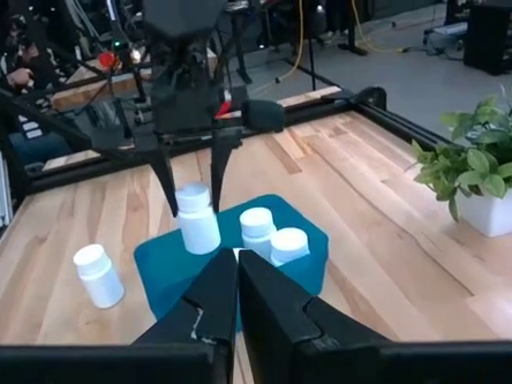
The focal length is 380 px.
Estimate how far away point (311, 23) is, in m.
4.23
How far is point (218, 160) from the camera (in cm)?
36.9
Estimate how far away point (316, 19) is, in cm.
423.9
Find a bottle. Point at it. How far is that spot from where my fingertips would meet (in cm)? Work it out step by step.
Where the fingertips would meet: pixel (243, 269), depth ≈ 10.9 cm
Bottle: pixel (195, 217), depth ≈ 38.3 cm
Ahead = object depth - fingertip depth = 38.3 - 10.9 = 27.4 cm
Right of the fingertips ≈ -2.3 cm
Down from the fingertips ≈ -0.6 cm
Distance = √(ahead² + right² + down²) = √(27.4² + (-2.3)² + (-0.6)²) = 27.5 cm
